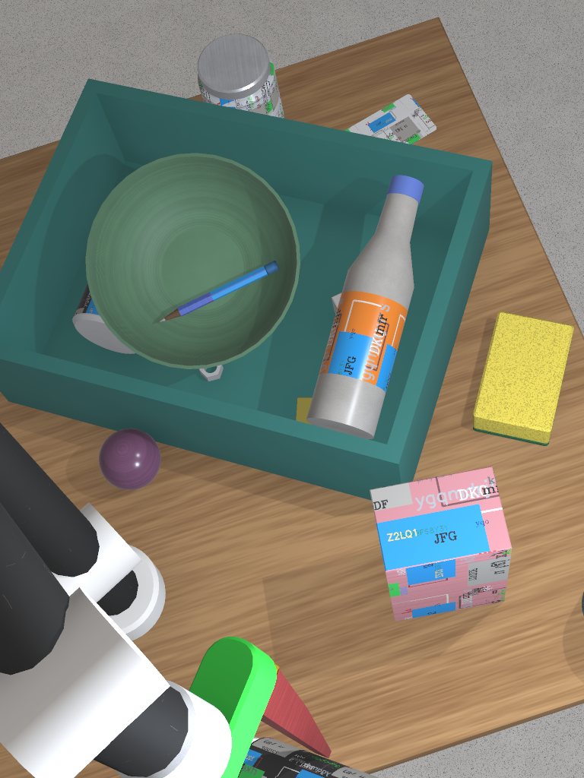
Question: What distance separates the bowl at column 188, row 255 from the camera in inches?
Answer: 46.5 inches.

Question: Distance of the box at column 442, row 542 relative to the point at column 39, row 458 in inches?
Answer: 17.2 inches.

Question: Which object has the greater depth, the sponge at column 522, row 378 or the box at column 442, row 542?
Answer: The sponge.

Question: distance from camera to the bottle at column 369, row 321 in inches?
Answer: 41.9 inches.

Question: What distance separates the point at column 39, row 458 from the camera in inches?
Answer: 47.1 inches.

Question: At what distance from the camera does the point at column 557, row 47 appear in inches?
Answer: 96.5 inches.

